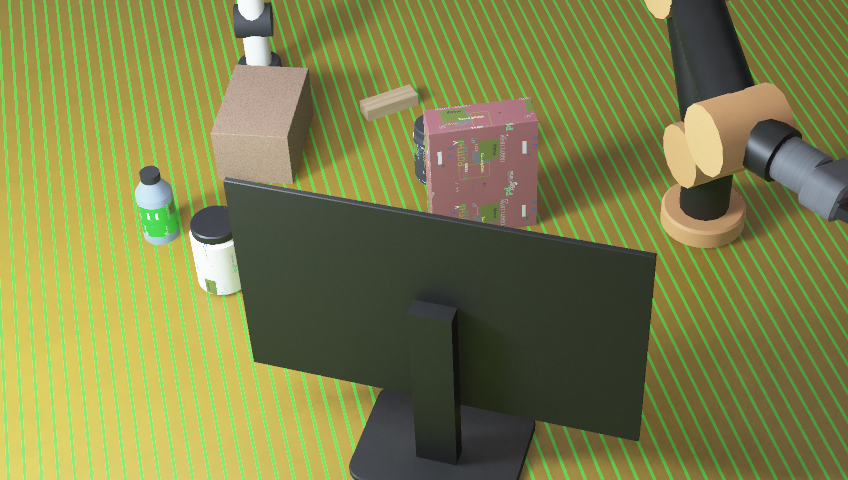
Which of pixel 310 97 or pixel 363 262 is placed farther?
pixel 310 97

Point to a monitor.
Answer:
[444,326]

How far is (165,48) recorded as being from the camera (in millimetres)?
2688

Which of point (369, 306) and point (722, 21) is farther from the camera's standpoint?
point (722, 21)

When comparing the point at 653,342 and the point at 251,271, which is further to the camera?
the point at 653,342

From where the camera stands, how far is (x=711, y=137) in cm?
188.8

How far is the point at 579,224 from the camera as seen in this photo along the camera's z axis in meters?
2.314

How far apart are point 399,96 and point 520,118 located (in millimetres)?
396

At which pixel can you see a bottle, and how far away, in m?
(156, 207), 2.265 m

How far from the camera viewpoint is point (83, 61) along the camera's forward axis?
2.669 meters

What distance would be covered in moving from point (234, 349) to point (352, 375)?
0.266 meters

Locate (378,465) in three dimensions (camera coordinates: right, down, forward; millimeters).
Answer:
(-59, 295, 1978)

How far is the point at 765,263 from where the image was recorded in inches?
88.09

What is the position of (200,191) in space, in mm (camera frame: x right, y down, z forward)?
(-355, -77, 2403)

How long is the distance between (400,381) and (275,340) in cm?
17.0

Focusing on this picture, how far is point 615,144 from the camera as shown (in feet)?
8.035

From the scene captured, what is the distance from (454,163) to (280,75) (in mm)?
405

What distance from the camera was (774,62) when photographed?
2.592 metres

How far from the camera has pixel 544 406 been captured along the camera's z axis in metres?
1.882
